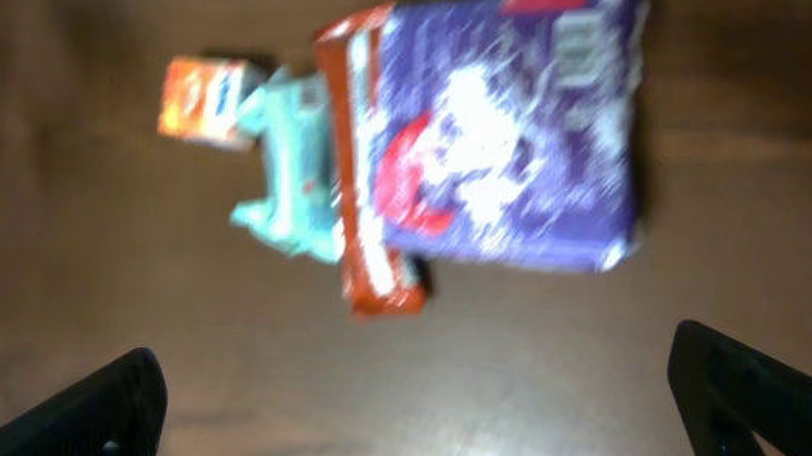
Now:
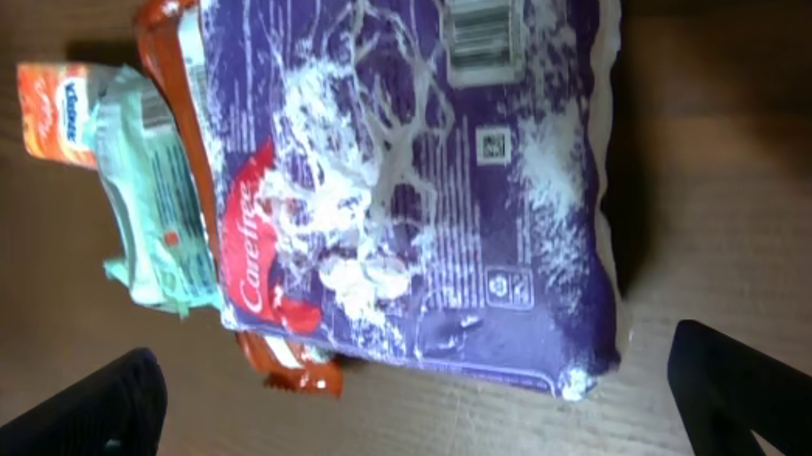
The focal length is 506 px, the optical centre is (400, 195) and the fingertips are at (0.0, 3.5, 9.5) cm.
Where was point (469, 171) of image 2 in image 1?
[562, 131]
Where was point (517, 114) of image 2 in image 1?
[592, 102]
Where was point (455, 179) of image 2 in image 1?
[554, 134]
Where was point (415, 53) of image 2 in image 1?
[537, 66]
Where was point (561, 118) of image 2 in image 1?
[615, 106]
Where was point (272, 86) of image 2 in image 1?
[433, 80]
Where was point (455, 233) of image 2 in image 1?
[551, 165]
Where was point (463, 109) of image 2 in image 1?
[562, 97]
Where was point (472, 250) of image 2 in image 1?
[560, 175]
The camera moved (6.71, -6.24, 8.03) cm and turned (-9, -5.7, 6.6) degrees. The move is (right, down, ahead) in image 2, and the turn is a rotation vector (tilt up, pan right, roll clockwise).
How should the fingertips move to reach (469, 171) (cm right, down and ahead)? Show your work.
Same point in image 1: (562, 131)
Lens distortion: small
Corrected for the turn = (562, 131) rotated by (9, 5.7, -6.6) degrees = (613, 21)
Shift in y = 21 − 171 = -150 px
Pixels from centre = 21 − 195 = -174 px
Depth = (focal length × move down − pixels from centre × move ahead) ÷ shift = (506 × (-6.24) − (-174) × 8.03) ÷ (-150) = (-3157.44 − (-1397.22)) ÷ (-150) = -1760.22 ÷ (-150) = 11.7 cm
Right of the camera = (x − centre x) × depth ÷ focal length = (469 − 400) × 11.7 ÷ 506 = 1.6 cm
Down from the camera = (y − centre y) × depth ÷ focal length = (171 − 195) × 11.7 ÷ 506 = -0.6 cm
Offset = (right, down, depth) − fingertips = (1.6, -0.6, 11.7) − (0.0, 3.5, 9.5) = (1.6, -4.1, 2.2) cm
Between the fingers? no
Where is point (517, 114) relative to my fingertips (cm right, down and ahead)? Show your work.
Same point in image 1: (592, 102)
Lens distortion: small
Corrected for the turn = (592, 102) rotated by (9, 5.7, -6.6) degrees = (645, -17)
Shift in y = -17 − 114 = -131 px
Pixels from centre = -17 − 195 = -212 px
Depth = (focal length × move down − pixels from centre × move ahead) ÷ shift = (506 × (-6.24) − (-212) × 8.03) ÷ (-131) = (-3157.44 − (-1702.36)) ÷ (-131) = -1455.08 ÷ (-131) = 11.1 cm
Right of the camera = (x − centre x) × depth ÷ focal length = (517 − 400) × 11.1 ÷ 506 = 2.6 cm
Down from the camera = (y − centre y) × depth ÷ focal length = (114 − 195) × 11.1 ÷ 506 = -1.8 cm
Offset = (right, down, depth) − fingertips = (2.6, -1.8, 11.1) − (0.0, 3.5, 9.5) = (2.6, -5.3, 1.6) cm
Between the fingers? no
